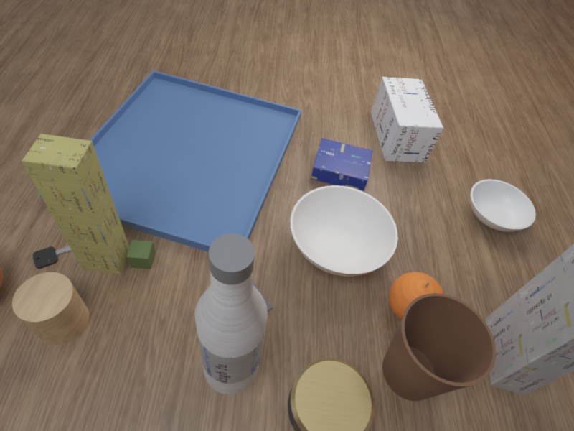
the bowl at (501, 205) depth value: 63.8 centimetres
depth of the box at (79, 200): 39.0 centimetres
distance from camera to point (325, 228): 57.3 centimetres
true distance the tray at (192, 159) to the box at (79, 200): 25.6 centimetres
farther from viewpoint the tray at (192, 159) vs point (83, 320): the tray at (192, 159)
straight-line distance the bowl at (501, 205) to point (83, 320): 60.9 centimetres
